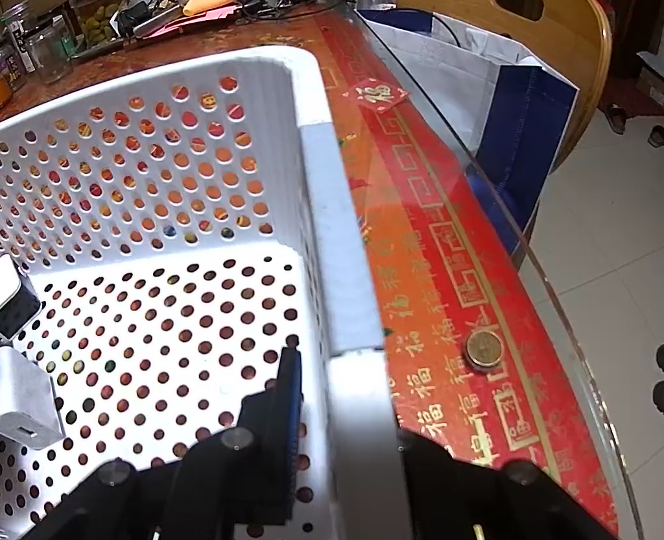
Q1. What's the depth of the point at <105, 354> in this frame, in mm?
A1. 191 mm

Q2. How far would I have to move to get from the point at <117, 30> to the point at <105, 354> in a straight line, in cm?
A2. 55.3 cm

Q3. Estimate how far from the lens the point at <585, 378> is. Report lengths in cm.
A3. 18.4 cm

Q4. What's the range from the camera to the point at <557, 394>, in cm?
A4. 18.1 cm

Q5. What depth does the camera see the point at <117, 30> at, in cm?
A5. 47.8 cm

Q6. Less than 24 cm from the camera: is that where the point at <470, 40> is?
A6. no

